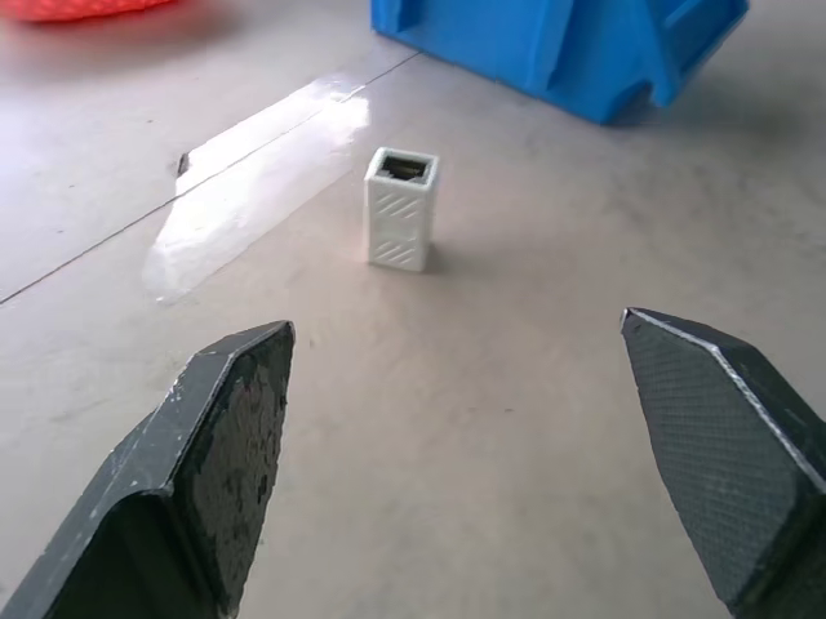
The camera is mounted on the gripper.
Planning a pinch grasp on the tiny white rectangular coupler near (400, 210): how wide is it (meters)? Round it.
0.02 meters
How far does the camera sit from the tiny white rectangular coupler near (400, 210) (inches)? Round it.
6 inches
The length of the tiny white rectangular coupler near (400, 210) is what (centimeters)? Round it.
4 centimeters
